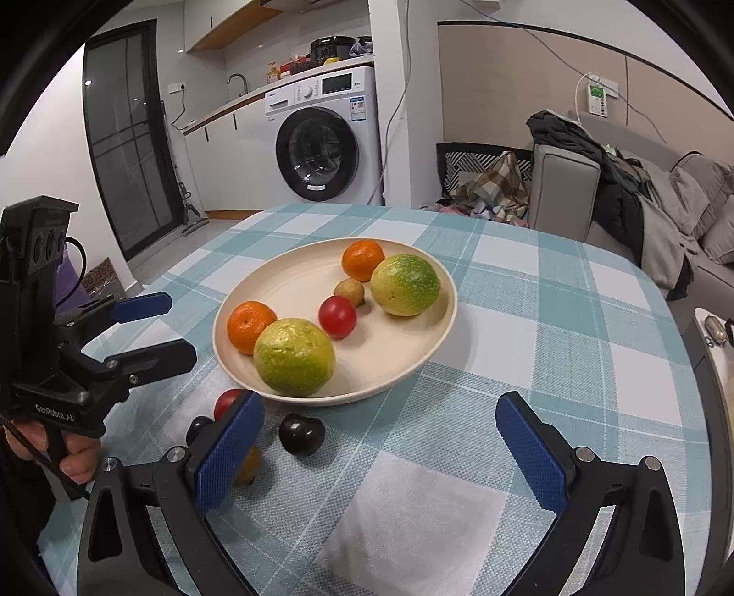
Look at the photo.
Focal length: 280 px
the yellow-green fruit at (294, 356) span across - 46 mm.
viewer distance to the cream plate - 200 mm.
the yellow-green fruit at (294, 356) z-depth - 144 mm.
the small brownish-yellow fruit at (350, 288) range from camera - 219 mm.
